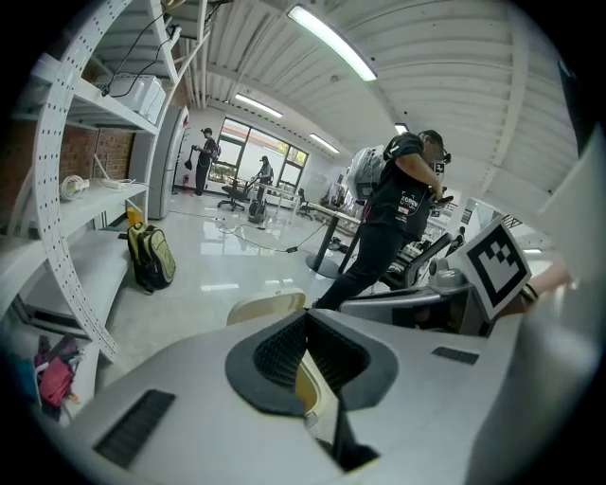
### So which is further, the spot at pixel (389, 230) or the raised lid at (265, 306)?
the spot at pixel (389, 230)

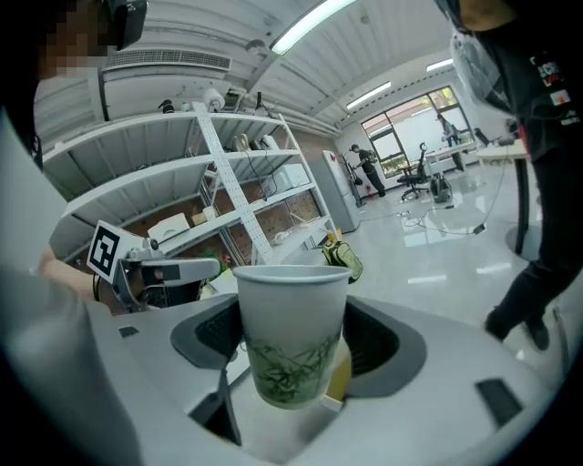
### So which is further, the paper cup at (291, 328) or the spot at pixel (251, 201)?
the spot at pixel (251, 201)

